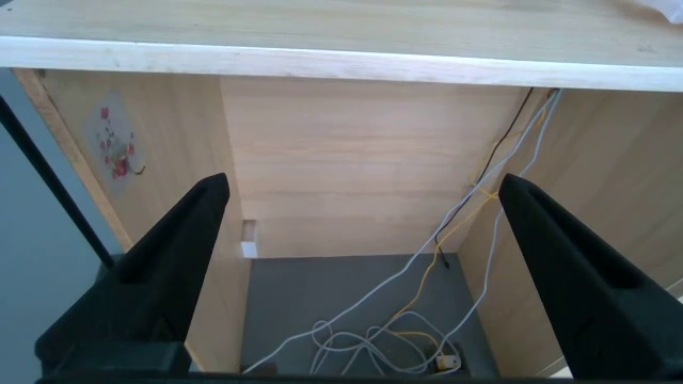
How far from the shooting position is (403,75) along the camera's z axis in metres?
0.242

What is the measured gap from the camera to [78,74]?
0.265 m

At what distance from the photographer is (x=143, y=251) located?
90mm

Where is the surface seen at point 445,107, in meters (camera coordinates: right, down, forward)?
(0.236, -0.219, 0.771)

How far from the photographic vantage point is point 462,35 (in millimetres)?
246

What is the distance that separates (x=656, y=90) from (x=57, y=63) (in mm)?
424

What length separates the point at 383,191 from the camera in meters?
0.959

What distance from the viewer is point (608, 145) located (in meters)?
0.634

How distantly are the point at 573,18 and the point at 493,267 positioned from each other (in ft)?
2.727

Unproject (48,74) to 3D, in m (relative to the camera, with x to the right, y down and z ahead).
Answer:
(-0.198, -0.091, 0.236)

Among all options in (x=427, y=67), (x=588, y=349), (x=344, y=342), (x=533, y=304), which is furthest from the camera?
(x=344, y=342)

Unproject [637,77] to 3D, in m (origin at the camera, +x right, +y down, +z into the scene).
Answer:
(0.222, -0.097, 0.257)

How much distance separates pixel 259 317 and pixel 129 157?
2.545 ft

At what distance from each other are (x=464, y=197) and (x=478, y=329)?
0.408 m

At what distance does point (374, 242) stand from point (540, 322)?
19.78 inches

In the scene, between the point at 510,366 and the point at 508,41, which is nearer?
the point at 508,41

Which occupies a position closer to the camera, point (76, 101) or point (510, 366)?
point (76, 101)

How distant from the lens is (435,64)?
9.24 inches

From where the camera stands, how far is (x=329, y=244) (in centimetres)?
112.7

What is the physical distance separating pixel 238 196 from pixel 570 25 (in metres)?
0.780

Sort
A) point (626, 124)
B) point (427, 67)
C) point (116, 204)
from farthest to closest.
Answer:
point (626, 124) → point (116, 204) → point (427, 67)

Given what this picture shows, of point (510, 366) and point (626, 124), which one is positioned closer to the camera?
point (626, 124)

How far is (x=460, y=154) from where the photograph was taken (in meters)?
0.881
